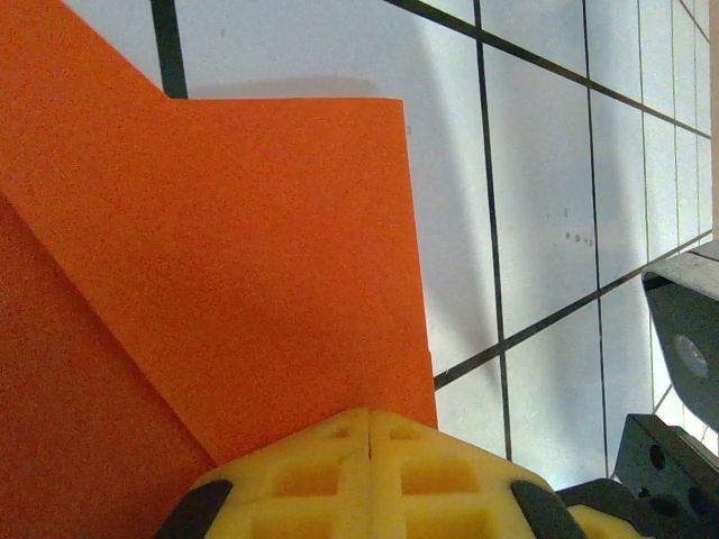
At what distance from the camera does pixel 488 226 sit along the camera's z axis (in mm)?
141

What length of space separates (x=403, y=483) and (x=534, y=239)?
11.9cm

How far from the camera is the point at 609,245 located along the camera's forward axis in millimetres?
228

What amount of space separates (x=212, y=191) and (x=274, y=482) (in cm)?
4.7

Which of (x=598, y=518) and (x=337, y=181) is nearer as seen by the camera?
(x=337, y=181)

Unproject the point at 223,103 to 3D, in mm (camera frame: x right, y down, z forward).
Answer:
(-22, -27, 72)

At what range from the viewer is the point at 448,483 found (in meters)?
0.07

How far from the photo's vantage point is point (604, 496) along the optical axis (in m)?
0.11

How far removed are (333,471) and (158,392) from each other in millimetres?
30

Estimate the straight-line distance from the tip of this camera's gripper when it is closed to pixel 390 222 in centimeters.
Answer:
4.6

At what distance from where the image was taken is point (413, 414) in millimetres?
104

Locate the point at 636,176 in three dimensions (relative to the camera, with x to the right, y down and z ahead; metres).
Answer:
(0.169, -0.058, 0.267)

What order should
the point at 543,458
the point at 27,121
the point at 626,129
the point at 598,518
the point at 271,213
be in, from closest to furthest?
the point at 27,121, the point at 271,213, the point at 598,518, the point at 543,458, the point at 626,129

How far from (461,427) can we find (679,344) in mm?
60

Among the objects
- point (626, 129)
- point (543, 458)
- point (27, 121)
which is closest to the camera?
point (27, 121)

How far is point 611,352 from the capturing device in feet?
0.76

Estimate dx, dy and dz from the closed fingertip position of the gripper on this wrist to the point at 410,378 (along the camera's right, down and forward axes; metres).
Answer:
(0.011, -0.009, 0.009)

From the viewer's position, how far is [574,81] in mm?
195

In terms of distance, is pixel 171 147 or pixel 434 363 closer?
pixel 171 147

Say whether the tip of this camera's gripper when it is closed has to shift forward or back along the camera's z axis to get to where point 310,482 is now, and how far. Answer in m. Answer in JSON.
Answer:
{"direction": "back", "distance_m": 0.021}

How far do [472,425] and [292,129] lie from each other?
10.2 centimetres

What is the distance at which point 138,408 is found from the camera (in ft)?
0.21

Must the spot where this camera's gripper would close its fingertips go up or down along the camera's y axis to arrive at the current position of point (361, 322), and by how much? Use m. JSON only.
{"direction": "up", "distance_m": 0.024}

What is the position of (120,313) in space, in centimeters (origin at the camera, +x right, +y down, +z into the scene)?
(-3.3, 0.6, 6.2)

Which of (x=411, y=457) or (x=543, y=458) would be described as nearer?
(x=411, y=457)

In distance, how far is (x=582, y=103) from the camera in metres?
0.20

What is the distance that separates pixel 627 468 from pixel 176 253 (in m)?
0.15
